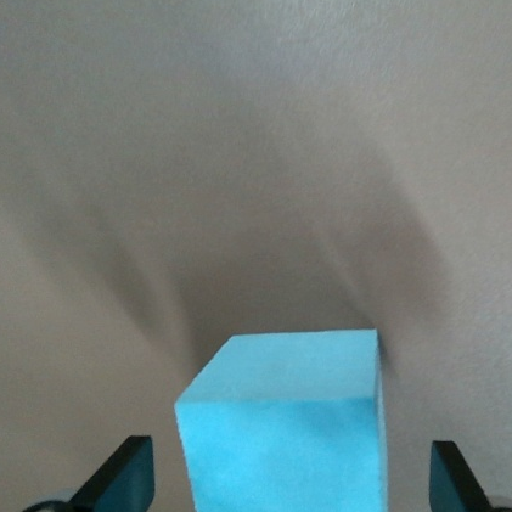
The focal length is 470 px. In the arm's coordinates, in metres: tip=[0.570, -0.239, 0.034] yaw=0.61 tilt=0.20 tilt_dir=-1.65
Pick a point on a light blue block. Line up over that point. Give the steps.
Light blue block: at (288, 471)
Going straight down, the gripper lands at: (292, 464)
Error right in the image ≈ 0.003 m
Error up in the image ≈ 0.011 m
Image right, in the arm's axes = (cos(yaw), sin(yaw)) = (cos(0.61), sin(0.61)) = (0.820, 0.573)
Image up, in the arm's axes = (-sin(yaw), cos(yaw)) = (-0.573, 0.820)
Move = error right · image right + error up · image up = 0.003 · (0.820, 0.573) + 0.011 · (-0.573, 0.820) = (-0.004, 0.011) m
Goal = tip + move = (0.570, -0.239) + (-0.004, 0.011) = (0.566, -0.228) m
Distance to move = √((-0.004)² + 0.011²) = 0.012 m
Lined up already (within 0.02 m)? 0.012 < 0.02, so yes
